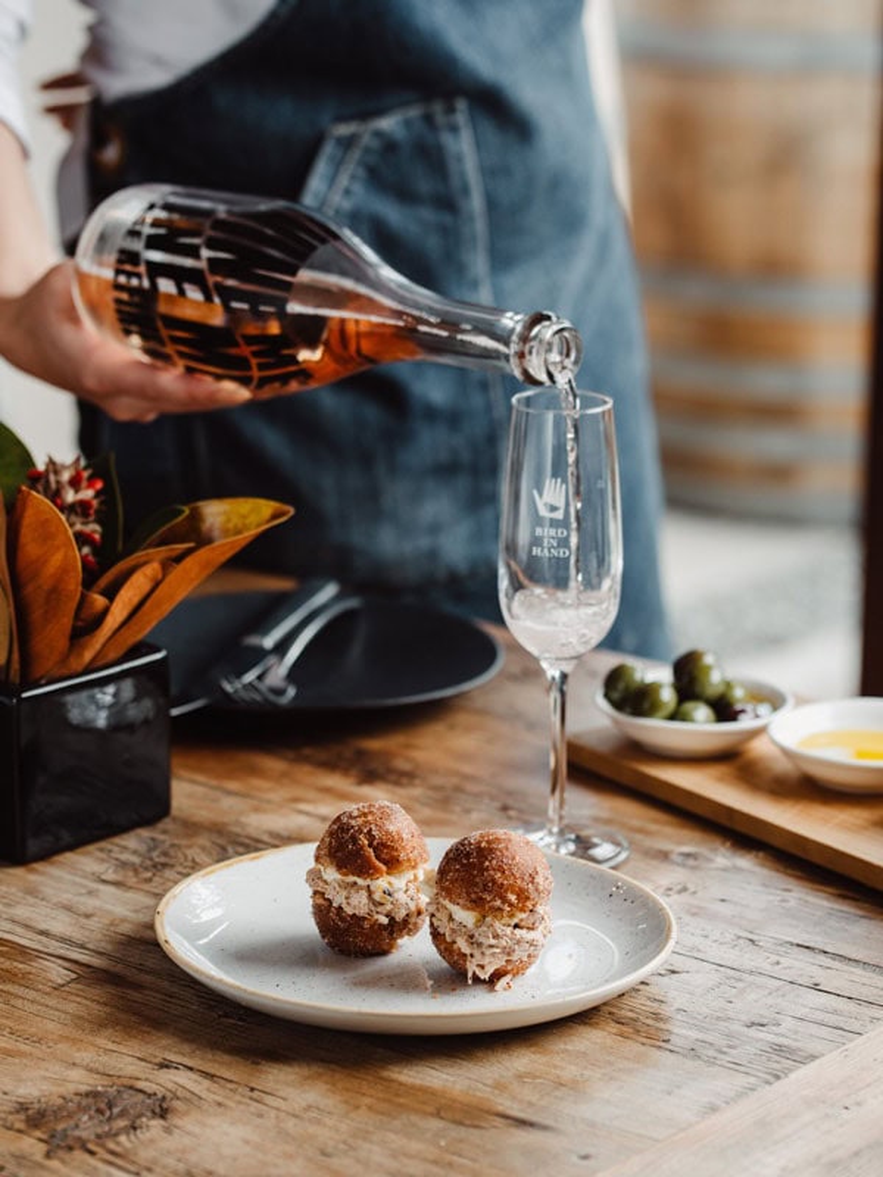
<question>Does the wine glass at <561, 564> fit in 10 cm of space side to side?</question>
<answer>Yep</answer>
